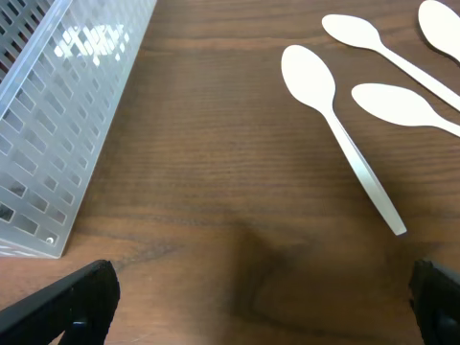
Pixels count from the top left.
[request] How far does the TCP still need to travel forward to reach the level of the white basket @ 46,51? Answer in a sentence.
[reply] Only counting the approach direction, the white basket @ 46,51 is forward of the fingertip plane by 116 mm.
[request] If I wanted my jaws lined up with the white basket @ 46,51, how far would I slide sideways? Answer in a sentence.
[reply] The lateral offset of the white basket @ 46,51 from the gripper fingertips is 122 mm to the left.
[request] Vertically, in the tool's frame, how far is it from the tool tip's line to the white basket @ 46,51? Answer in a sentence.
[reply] In gripper coordinates, the vertical delta from the gripper's pointing axis to the white basket @ 46,51 is 60 mm up.
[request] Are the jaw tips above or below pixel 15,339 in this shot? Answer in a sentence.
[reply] The jaw tips appear above pixel 15,339 in the shot.
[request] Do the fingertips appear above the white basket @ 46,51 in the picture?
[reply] No.
